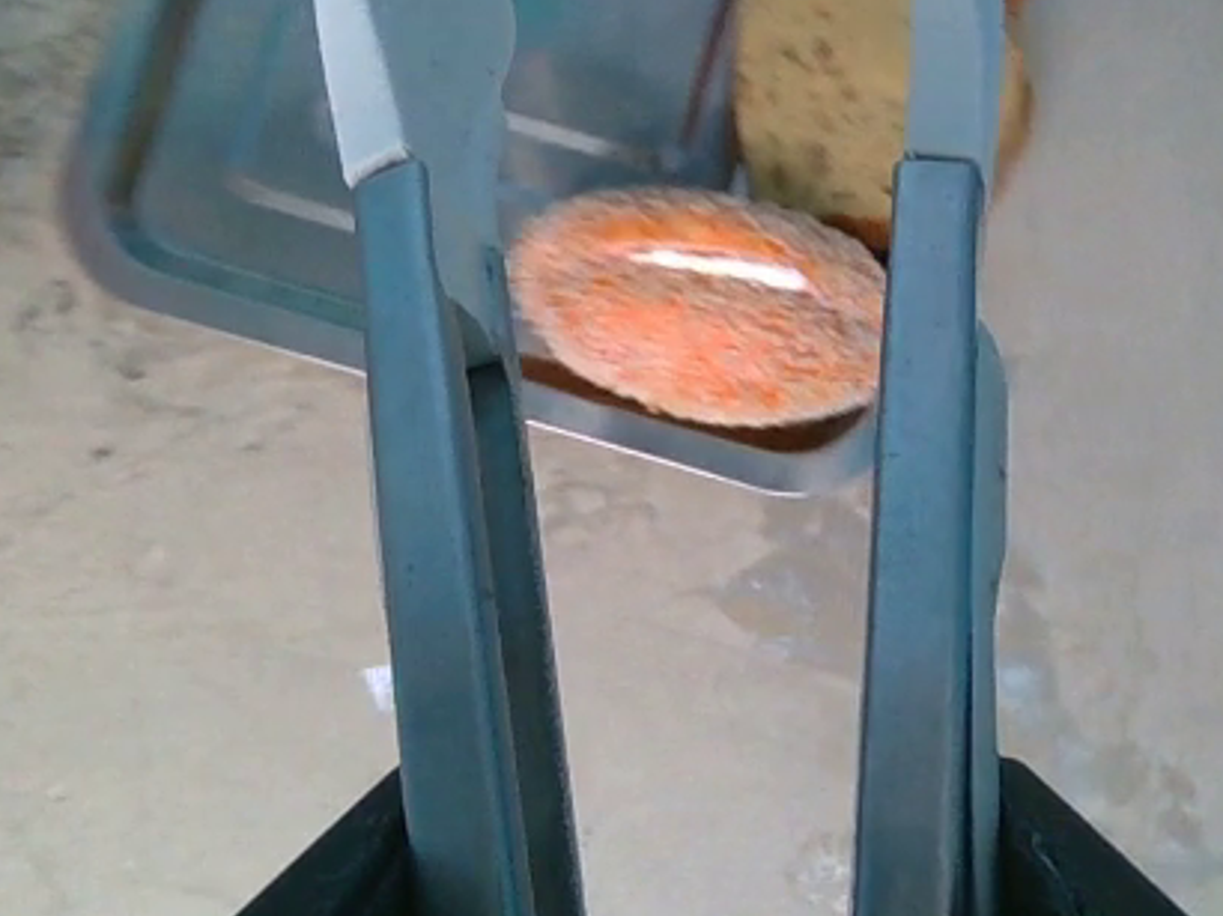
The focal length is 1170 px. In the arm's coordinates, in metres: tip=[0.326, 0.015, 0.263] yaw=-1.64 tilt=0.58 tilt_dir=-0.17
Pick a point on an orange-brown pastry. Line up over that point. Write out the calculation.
Orange-brown pastry: pixel (711, 308)
Going straight down, the gripper lands at: (658, 615)
Offset right in the image ≈ 0.013 m
Offset up in the image ≈ 0.082 m
Image right, in the arm's axes = (cos(yaw), sin(yaw)) = (cos(-1.64), sin(-1.64)) = (-0.069, -0.998)
Image up, in the arm's axes = (-sin(yaw), cos(yaw)) = (0.998, -0.069)
Move = offset right × image right + offset up × image up = 0.013 × (-0.069, -0.998) + 0.082 × (0.998, -0.069) = (0.081, -0.019) m
New position = tip + move = (0.326, 0.015) + (0.081, -0.019) = (0.407, -0.004) m
Distance to move = √(0.081² + (-0.019)²) = 0.083 m
Already lined up (within 0.02 m)? 0.083 ≥ 0.02, so no
